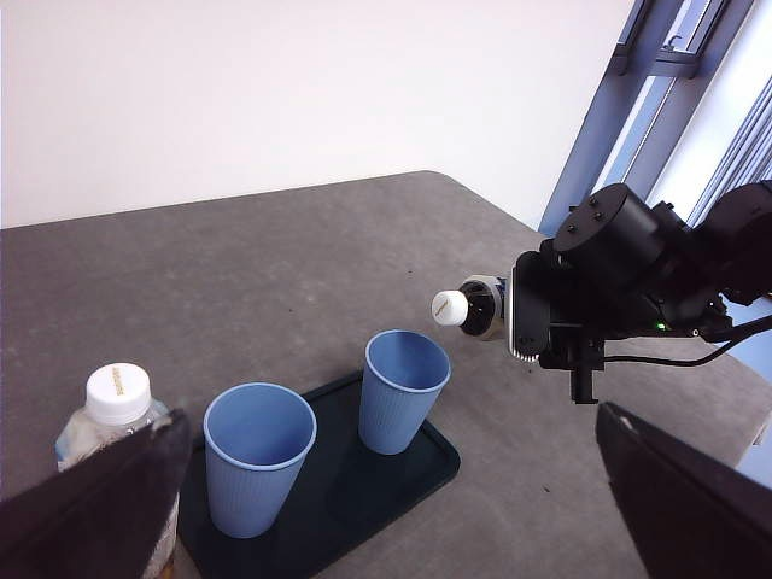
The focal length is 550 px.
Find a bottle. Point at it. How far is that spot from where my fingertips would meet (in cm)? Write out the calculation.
Where the fingertips would meet: at (399, 421), depth ≈ 12.3 cm
Bottle: at (473, 306), depth ≈ 47.9 cm
Forward = object depth - fingertip depth = 47.9 - 12.3 = 35.6 cm
Right of the fingertips ≈ 6.8 cm
Down from the fingertips ≈ -1.5 cm
Distance = sqrt(forward^2 + right^2 + down^2) = sqrt(35.6^2 + 6.8^2 + (-1.5)^2) = 36.3 cm
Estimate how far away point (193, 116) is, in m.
0.799
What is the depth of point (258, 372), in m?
0.621
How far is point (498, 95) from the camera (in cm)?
129.2
